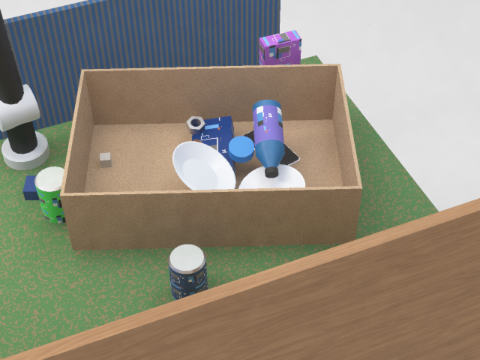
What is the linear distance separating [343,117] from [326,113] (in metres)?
0.178

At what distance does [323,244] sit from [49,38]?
93.7 cm

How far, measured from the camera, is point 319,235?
68.89 inches

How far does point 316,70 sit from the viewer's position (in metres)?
1.932

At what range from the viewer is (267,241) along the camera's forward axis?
1760 mm

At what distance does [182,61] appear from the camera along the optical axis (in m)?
2.401

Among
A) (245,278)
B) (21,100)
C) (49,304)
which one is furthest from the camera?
(21,100)

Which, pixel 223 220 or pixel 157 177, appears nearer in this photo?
pixel 223 220

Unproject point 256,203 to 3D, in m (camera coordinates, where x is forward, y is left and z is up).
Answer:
(1.674, -0.034, -0.048)

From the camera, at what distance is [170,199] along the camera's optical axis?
5.441ft

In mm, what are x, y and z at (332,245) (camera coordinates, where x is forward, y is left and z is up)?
(1769, -197, -140)

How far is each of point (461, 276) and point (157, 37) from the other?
1.290 meters

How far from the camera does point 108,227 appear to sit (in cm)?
171.6

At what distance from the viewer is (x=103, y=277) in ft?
5.629

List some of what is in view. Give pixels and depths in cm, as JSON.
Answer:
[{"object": "cube", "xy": [105, 160], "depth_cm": 191.7}, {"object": "cylinder", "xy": [241, 149], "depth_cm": 186.0}]

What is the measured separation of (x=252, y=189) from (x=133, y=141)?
17.99 inches

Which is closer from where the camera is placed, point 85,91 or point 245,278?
point 245,278

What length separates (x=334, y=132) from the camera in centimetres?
200.5
